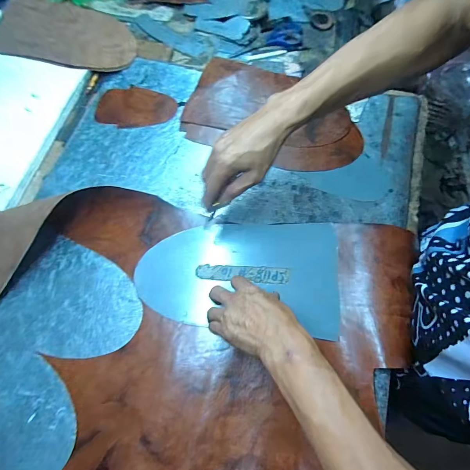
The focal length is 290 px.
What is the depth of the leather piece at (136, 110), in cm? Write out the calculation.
Edge pixels: (96, 107), (177, 107)
Actual span ≈ 16.7 cm
Span in the image = 177 − 96 = 81 px
Distance = focal length × actual span ÷ span in the image = 290 × 16.7 ÷ 81 = 59.8 cm
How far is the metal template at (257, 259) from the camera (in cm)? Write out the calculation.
Edge pixels: (133, 279), (338, 280)
Actual span ≈ 32.3 cm
Span in the image = √((338 − 133)² + (280 − 279)²) = 205 px
Distance = focal length × actual span ÷ span in the image = 290 × 32.3 ÷ 205 = 45.7 cm
